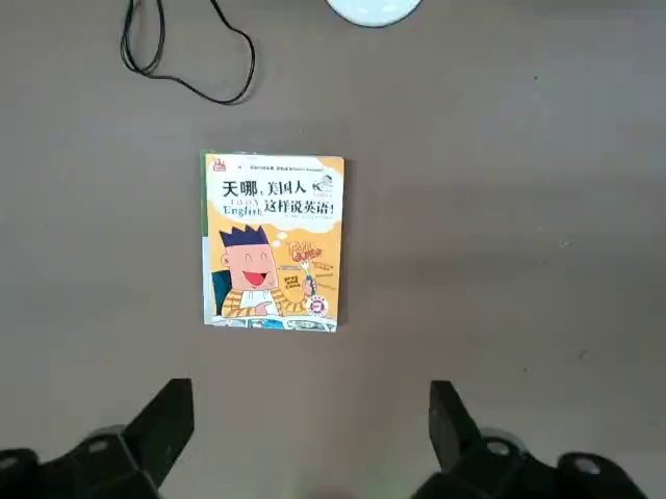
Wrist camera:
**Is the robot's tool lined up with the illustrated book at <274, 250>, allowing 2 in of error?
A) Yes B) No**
B) No

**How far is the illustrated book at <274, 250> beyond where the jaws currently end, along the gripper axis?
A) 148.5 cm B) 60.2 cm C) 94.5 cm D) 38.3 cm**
D) 38.3 cm

